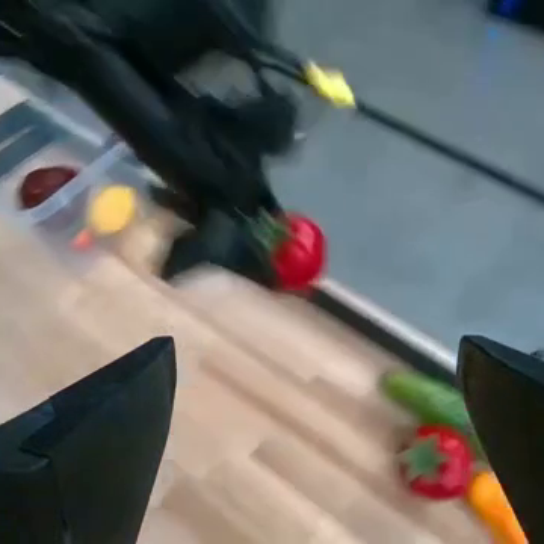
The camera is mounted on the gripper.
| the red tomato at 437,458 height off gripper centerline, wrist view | Down 25.8 centimetres |
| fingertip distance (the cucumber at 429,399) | 43.3 centimetres |
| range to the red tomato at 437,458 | 44.3 centimetres |
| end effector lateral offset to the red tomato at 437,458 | Right 13.1 centimetres |
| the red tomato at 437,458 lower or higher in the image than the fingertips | Lower |
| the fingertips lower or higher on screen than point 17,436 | Higher |
